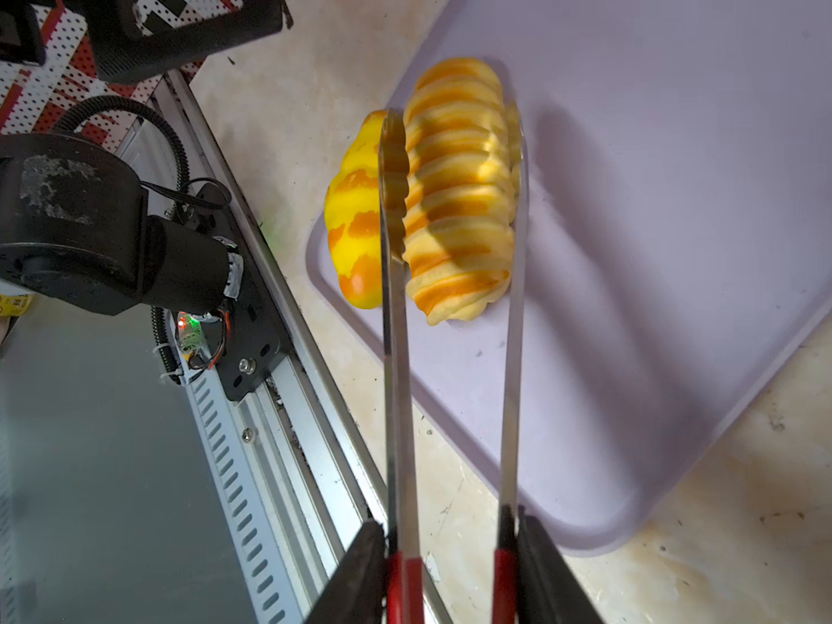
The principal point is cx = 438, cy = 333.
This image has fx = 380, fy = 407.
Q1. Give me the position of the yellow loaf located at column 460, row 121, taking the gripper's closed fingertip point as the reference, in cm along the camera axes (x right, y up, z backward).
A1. [0.6, 15.7, -11.2]

